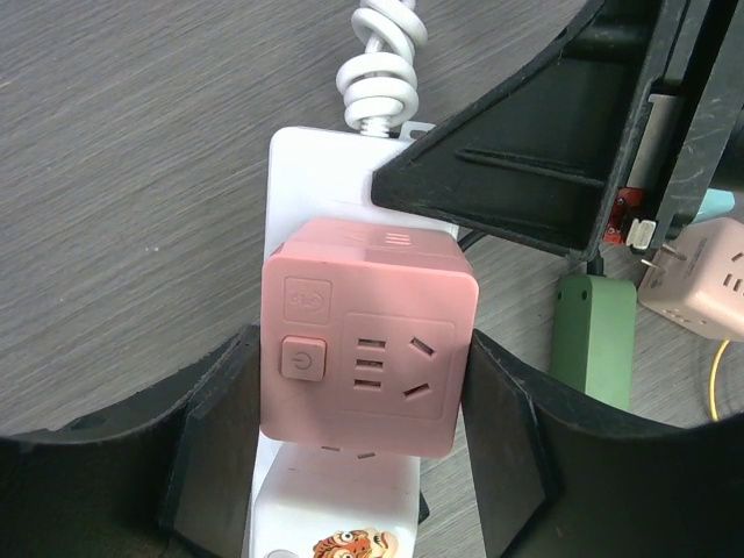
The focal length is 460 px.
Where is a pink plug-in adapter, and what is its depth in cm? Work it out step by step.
Pixel: (367, 305)
Edges: (260, 325), (467, 348)
Apparent span = √((467 - 260)² + (348 - 325)²) = 208 px
Physical span ≈ 5.6 cm
Distance from the camera = focal length · physical span / apparent span = 460 · 5.6 / 208 = 12.4 cm
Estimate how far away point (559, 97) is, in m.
0.133
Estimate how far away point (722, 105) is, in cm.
11.5
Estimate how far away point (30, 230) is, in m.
0.301
